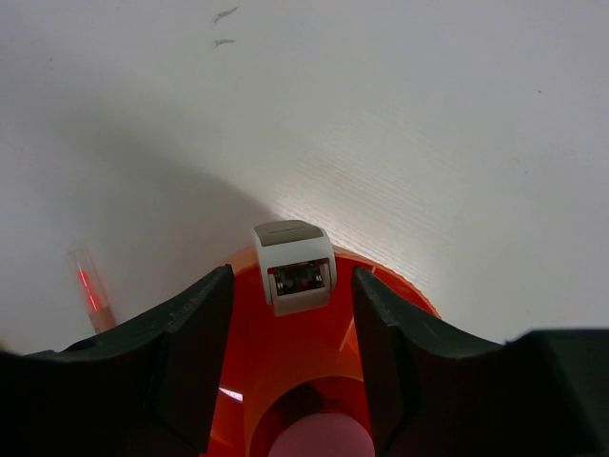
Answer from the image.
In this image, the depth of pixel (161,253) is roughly 239 millimetres.
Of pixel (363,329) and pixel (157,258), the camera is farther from pixel (157,258).
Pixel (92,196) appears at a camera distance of 228 millimetres.
